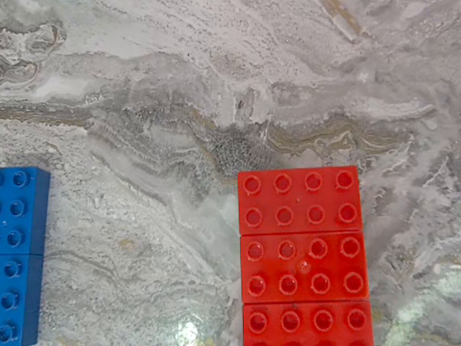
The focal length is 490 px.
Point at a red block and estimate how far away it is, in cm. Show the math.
Pixel: (297, 338)
Opposite edges: (244, 341), (372, 337)
Apparent size = sqrt((372 - 244)^2 + (341 - 337)^2) = 128 px
Real size ≈ 6.3 cm
Depth = focal length * real size / apparent size = 490 * 6.3 / 128 = 24.1 cm
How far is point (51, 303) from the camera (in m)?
0.29
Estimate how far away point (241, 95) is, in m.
0.31
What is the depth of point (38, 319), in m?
0.29
